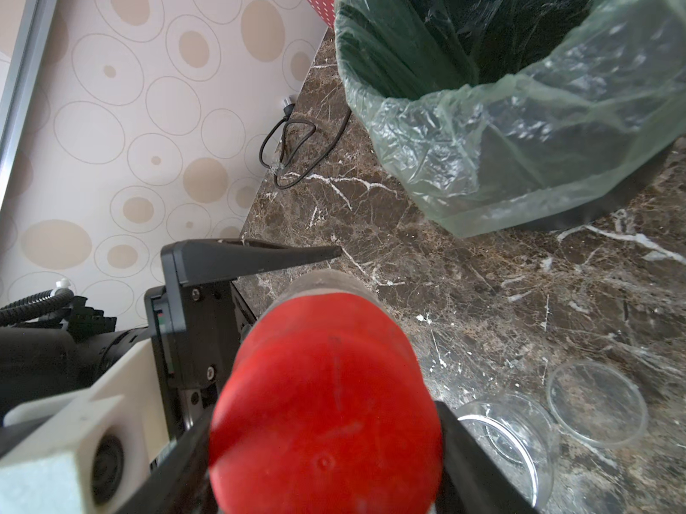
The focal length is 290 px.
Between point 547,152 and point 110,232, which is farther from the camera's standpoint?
point 110,232

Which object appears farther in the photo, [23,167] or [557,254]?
[23,167]

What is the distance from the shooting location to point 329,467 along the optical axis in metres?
0.08

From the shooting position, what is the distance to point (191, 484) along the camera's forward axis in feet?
0.22

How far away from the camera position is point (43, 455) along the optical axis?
0.07 metres

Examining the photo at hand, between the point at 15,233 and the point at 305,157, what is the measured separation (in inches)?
22.18

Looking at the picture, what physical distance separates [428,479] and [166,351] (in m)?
0.13

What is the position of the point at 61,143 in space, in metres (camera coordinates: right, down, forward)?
(-0.510, -0.192, 0.487)

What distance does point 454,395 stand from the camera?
34.4cm

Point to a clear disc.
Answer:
(596, 401)

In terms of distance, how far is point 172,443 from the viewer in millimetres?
144

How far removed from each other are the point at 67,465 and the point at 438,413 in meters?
0.10

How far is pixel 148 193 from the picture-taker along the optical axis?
610 mm

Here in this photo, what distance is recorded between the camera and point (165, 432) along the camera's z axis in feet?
0.46

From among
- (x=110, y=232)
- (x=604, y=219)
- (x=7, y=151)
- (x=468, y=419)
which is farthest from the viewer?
(x=110, y=232)

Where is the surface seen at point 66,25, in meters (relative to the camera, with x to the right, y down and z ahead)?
(-0.448, -0.348, 0.433)

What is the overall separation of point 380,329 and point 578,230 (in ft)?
1.03

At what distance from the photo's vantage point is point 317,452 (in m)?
0.07
